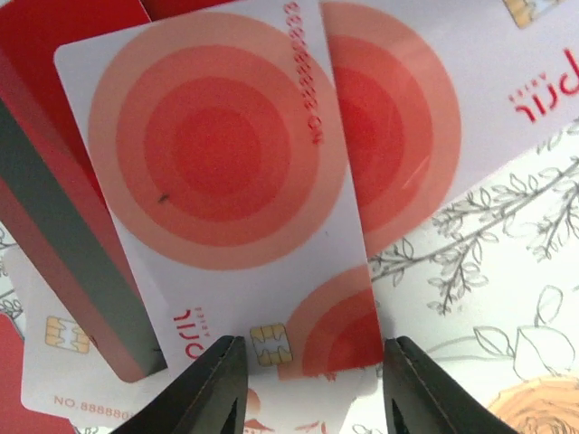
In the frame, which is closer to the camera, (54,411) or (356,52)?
(356,52)

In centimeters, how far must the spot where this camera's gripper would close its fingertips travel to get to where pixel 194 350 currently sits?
3.1

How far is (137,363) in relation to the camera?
103mm

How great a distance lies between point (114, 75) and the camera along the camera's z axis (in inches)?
3.21

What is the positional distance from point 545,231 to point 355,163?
1.85 inches

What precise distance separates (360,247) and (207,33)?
5.5 cm

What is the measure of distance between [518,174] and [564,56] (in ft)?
0.081

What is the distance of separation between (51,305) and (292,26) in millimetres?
88

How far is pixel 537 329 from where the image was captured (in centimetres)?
9.3

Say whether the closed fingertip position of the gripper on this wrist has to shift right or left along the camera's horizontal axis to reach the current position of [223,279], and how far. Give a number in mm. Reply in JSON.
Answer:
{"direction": "left", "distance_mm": 22}

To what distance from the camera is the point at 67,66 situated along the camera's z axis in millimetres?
82

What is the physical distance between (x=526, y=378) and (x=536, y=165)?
0.056 m

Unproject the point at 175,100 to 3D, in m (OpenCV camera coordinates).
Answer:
(-0.023, -0.024, 0.082)

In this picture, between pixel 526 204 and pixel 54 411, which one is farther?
pixel 54 411

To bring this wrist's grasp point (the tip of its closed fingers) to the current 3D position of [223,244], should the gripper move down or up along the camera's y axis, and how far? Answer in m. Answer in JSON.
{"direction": "up", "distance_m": 0.028}

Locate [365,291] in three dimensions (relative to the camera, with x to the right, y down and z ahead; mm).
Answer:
(18, 17, 91)

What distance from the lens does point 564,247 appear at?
0.087 m

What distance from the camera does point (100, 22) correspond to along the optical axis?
0.262ft

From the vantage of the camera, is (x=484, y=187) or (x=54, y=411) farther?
(x=54, y=411)

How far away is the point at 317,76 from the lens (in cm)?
7.8

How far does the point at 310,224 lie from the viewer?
88 mm

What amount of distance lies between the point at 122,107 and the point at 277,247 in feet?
0.145

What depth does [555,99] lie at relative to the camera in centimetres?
7.8

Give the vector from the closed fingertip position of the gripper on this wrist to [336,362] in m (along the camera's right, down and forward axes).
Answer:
(0.005, 0.002, 0.002)

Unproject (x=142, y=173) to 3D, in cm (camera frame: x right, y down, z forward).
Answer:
(-3.2, -1.0, 8.7)
